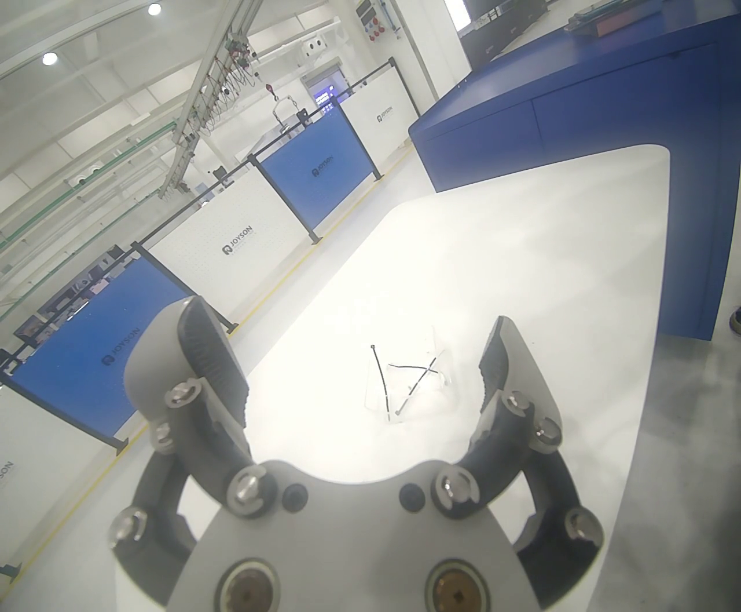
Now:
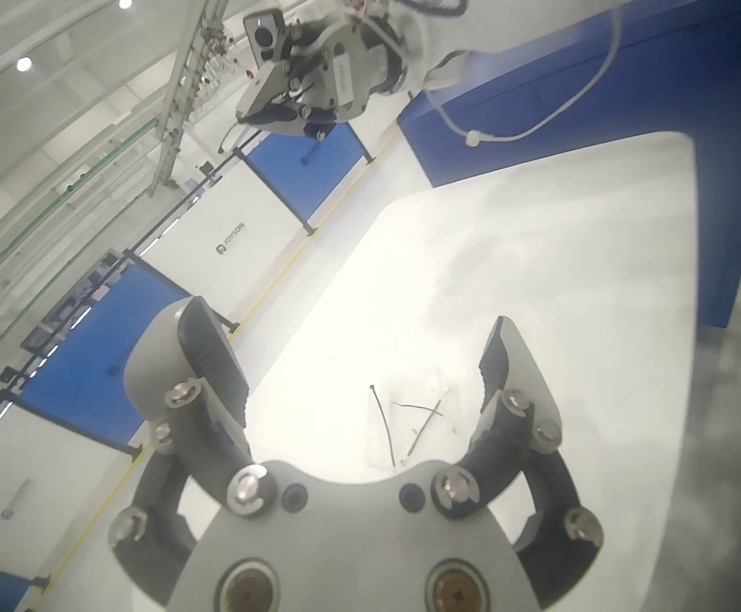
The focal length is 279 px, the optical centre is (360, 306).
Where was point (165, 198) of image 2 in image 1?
[174, 200]
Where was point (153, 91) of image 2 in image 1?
[174, 97]
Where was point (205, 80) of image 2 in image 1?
[225, 90]
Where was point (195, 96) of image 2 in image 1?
[214, 104]
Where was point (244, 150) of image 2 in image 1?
[258, 158]
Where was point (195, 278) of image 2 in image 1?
[199, 276]
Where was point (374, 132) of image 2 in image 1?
[384, 151]
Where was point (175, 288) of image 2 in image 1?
[178, 285]
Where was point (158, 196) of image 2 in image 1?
[168, 198]
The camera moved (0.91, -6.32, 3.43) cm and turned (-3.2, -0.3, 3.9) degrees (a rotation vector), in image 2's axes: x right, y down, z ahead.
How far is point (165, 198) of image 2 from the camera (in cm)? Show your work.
In image 1: (174, 200)
Lens distortion: too large to triangulate
Depth ≈ 534.2 cm
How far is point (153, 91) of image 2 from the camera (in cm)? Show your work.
In image 1: (174, 97)
Lens distortion: too large to triangulate
Depth ≈ 495.2 cm
